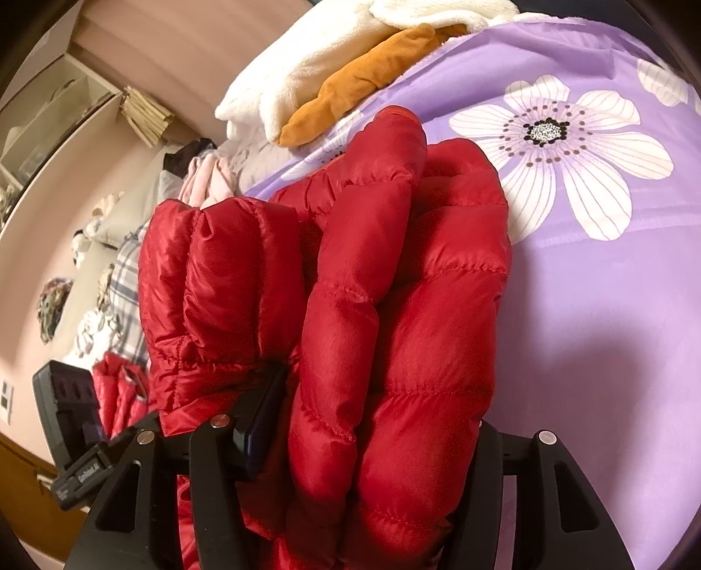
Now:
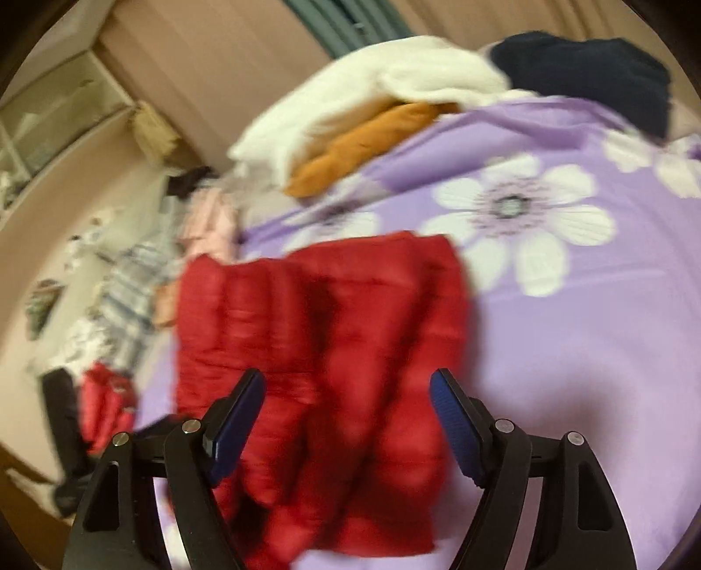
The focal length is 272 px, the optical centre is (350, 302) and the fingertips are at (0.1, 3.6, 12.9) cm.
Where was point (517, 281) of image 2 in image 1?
[571, 218]
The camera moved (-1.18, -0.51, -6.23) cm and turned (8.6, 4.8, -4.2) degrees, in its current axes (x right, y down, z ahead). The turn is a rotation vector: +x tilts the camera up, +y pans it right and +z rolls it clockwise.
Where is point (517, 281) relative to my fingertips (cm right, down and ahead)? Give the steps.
In image 1: (571, 218)
Lens distortion: too large to triangulate
Depth by eye ≈ 20.1 cm
Right of the camera ≈ 14.3 cm
Down from the camera ≈ -1.8 cm
From the fingertips = (right, down, depth) − fingertips = (14.3, -1.8, 20.1) − (0.1, 3.6, 12.9) = (14.2, -5.4, 7.2) cm
Between the fingers? no
